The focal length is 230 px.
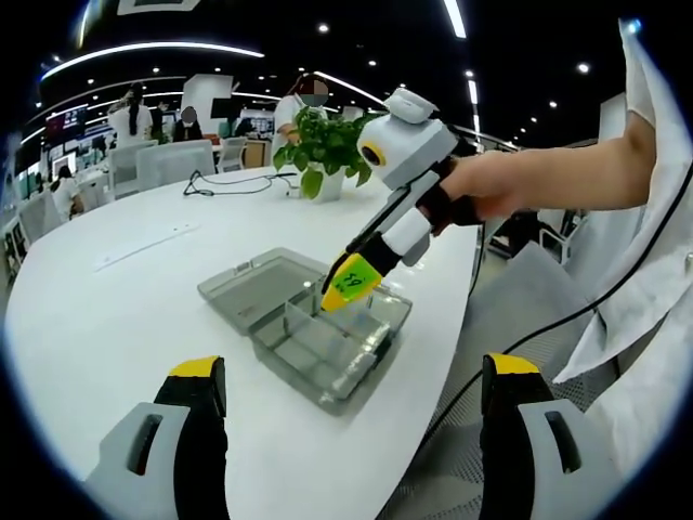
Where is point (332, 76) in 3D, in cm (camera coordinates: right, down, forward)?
(-42.4, -414.2, 395.8)

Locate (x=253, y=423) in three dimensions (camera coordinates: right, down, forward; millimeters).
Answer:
(-87, 146, 150)

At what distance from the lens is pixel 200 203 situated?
58.1 cm

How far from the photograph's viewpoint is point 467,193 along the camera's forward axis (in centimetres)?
16.0

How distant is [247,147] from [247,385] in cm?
462.8

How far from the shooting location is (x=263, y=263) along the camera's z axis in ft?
1.08

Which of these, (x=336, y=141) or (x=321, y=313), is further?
(x=336, y=141)

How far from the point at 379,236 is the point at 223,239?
38.0cm

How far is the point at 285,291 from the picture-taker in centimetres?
28.3

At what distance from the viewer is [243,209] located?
57.0cm

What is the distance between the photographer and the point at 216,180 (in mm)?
836

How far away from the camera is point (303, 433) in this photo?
0.501ft

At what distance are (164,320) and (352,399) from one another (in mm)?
253

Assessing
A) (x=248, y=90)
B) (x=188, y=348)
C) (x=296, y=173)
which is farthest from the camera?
(x=248, y=90)

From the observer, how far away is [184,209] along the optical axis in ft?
1.73

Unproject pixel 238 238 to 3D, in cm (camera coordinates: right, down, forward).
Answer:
(-23.3, -4.1, 42.9)

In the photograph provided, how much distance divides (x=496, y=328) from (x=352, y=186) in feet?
2.88

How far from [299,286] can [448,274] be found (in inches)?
11.92

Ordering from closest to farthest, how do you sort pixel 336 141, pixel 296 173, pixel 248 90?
pixel 336 141
pixel 296 173
pixel 248 90

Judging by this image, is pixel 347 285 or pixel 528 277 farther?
pixel 528 277

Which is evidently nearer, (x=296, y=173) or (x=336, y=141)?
(x=336, y=141)

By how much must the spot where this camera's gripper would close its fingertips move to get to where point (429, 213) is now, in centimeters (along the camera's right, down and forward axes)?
(5.4, -9.2, 4.5)

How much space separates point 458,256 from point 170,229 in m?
0.71

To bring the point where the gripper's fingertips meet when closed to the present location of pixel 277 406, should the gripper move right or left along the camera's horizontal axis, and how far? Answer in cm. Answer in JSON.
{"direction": "left", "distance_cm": 7.2}

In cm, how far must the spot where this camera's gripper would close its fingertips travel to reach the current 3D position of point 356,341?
15.0

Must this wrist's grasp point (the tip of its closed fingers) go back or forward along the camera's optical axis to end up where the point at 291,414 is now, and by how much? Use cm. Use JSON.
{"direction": "forward", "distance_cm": 5.2}

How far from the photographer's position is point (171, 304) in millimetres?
240
